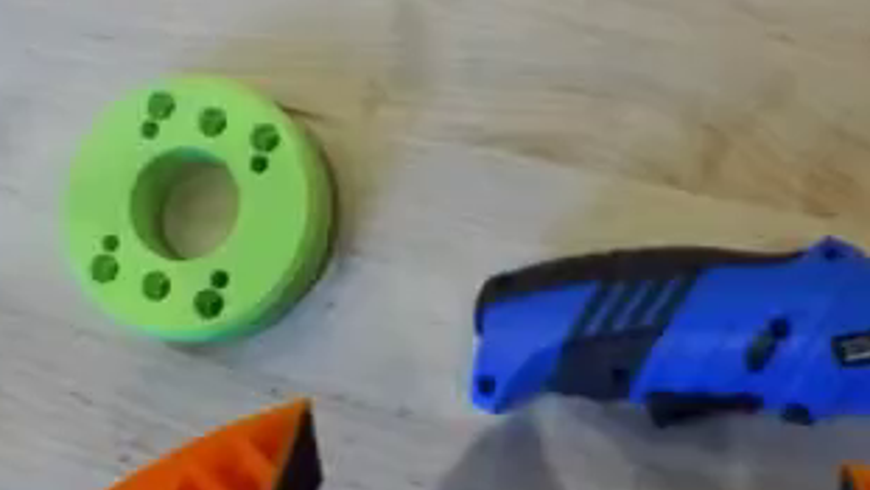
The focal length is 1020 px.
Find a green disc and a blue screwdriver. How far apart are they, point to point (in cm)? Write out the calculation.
Green disc: pixel (188, 124), depth ≈ 33.9 cm
Blue screwdriver: pixel (829, 331), depth ≈ 28.7 cm
Difference in the image plane ≈ 21.1 cm
Depth difference = 33.9 - 28.7 = 5.2 cm
Distance = √(difference in the image plane² + depth difference²) = √(21.1² + 5.2²) = 21.7 cm
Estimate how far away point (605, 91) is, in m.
0.344
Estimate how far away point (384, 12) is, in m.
0.355
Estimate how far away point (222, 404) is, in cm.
35.2
